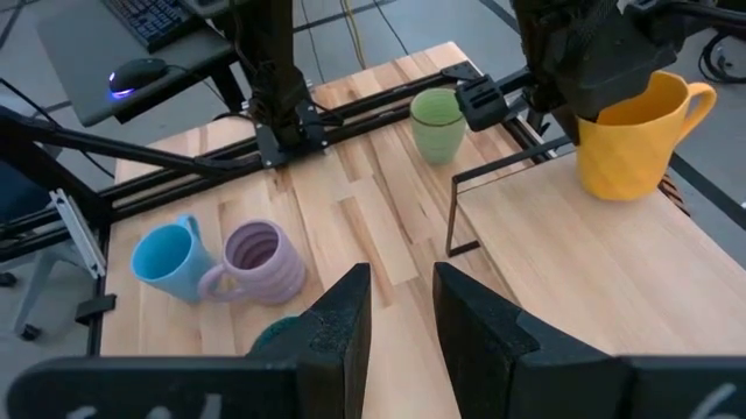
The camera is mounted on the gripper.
1. Imagine showing someone this image flipped left-to-right; which object would they see farther left, the orange mug at pixel (638, 129) or the lilac mug at pixel (273, 274)?
The orange mug
2. Which side of the orange mug at pixel (638, 129) would I tap, right or left as seen in the image, to move it closer to the lilac mug at pixel (273, 274)?
Right
